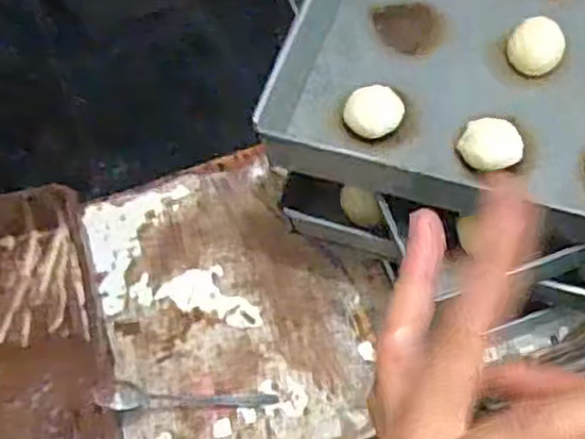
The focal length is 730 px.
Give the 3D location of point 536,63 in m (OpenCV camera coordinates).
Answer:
(0.241, -0.154, 0.703)

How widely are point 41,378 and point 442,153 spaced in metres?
0.472

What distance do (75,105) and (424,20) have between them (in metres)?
1.529

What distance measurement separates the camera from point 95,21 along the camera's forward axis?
210.1cm

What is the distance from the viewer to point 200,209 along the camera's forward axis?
36.36 inches

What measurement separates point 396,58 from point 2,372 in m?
0.518

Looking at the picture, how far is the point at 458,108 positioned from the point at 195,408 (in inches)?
16.36

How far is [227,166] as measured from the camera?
95.5cm

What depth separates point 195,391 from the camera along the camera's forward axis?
80.2 cm

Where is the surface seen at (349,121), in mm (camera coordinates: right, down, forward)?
(57, -90, 698)

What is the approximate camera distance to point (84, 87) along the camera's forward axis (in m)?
2.129

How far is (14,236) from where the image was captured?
92.7 centimetres

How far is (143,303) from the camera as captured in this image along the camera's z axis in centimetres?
86.8

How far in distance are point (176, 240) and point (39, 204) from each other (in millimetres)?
150

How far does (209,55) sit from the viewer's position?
2.149 metres

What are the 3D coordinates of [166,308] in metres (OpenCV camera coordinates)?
(-0.137, 0.104, 0.863)

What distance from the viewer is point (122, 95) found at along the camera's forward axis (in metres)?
2.120
